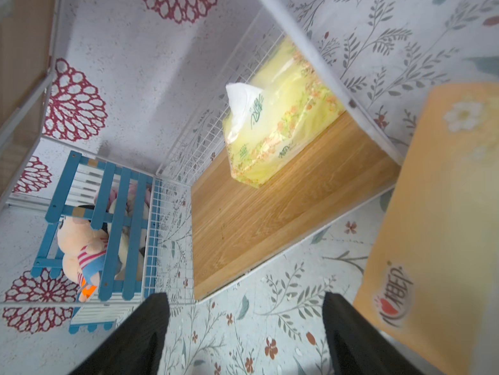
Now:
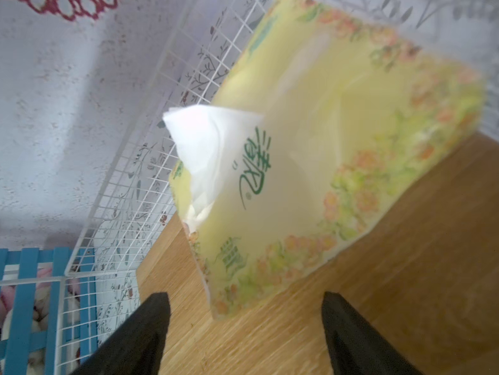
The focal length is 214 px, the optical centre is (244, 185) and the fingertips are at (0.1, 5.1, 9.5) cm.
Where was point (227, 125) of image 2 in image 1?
[250, 93]
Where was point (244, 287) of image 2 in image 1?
[245, 161]
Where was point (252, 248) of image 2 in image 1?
[251, 146]
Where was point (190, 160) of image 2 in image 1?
[234, 108]
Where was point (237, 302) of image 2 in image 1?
[242, 168]
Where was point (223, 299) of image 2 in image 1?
[236, 168]
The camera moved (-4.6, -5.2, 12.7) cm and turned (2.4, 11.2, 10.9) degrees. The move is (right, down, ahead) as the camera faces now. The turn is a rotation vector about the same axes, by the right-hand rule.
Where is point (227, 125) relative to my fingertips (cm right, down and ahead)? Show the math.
In image 1: (250, 93)
Lens distortion: small, but non-square pixels can throw off triangulation
Depth by eye ≈ 10.8 cm
Right of the camera ≈ -0.9 cm
Down from the camera ≈ -2.8 cm
Offset = (right, down, depth) - fingertips = (-0.9, -2.8, 10.8) - (0.1, 5.1, 9.5) = (-1.0, -7.9, 1.3) cm
Between the fingers? no
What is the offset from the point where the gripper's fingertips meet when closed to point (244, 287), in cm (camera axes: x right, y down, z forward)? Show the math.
In image 1: (245, 161)
Lens distortion: small, but non-square pixels can throw off triangulation
Depth by eye ≈ 9.9 cm
Right of the camera ≈ 0.0 cm
Down from the camera ≈ 4.4 cm
Offset = (right, down, depth) - fingertips = (0.0, 4.4, 9.9) - (0.1, 5.1, 9.5) = (-0.1, -0.7, 0.4) cm
Between the fingers? maybe
